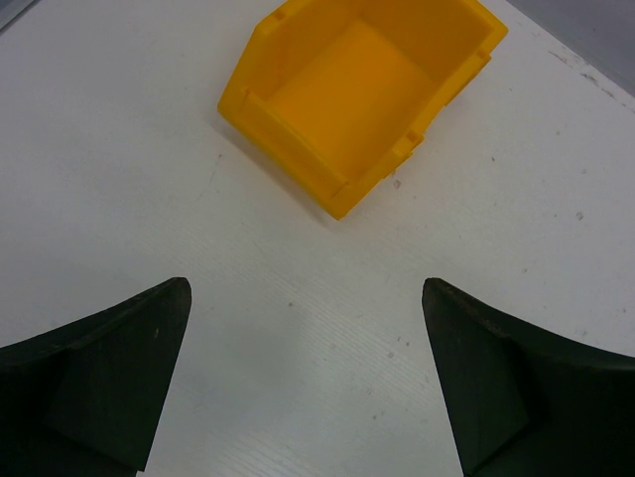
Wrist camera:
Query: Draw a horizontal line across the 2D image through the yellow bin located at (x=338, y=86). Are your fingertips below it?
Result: Yes.
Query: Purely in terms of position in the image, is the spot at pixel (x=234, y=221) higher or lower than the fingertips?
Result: The spot at pixel (x=234, y=221) is higher in the image.
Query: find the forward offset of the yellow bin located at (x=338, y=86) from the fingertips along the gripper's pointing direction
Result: 0.234 metres.
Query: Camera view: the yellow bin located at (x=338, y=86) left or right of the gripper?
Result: My answer: right.
